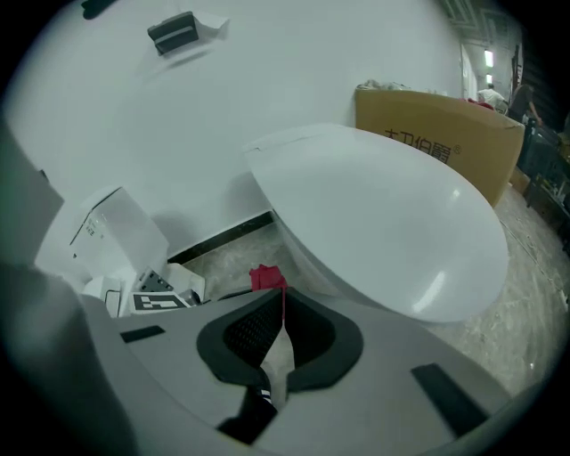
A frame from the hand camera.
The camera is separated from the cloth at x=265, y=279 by 203 millimeters.
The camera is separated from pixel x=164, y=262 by 415 millimeters.
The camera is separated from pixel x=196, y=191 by 581 millimeters.
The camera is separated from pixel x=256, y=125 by 511 millimeters.
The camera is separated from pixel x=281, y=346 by 449 millimeters.
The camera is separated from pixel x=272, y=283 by 205 millimeters.
